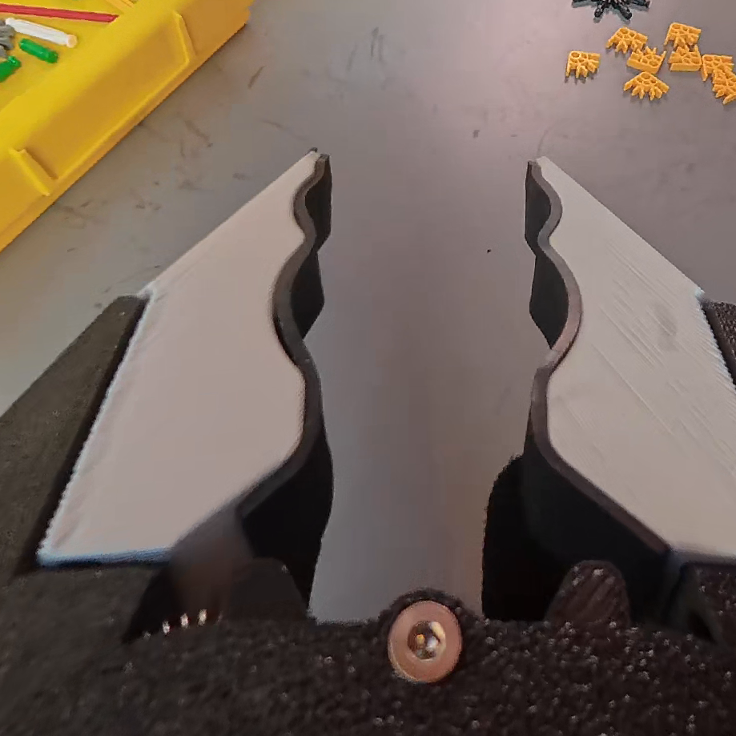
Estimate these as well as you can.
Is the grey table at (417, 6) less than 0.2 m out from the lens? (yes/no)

No.

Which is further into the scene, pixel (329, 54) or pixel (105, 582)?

pixel (329, 54)

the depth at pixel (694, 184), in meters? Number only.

0.240

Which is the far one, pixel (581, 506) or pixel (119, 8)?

pixel (119, 8)

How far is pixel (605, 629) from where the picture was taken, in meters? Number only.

0.061

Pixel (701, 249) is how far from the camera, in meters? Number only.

0.230

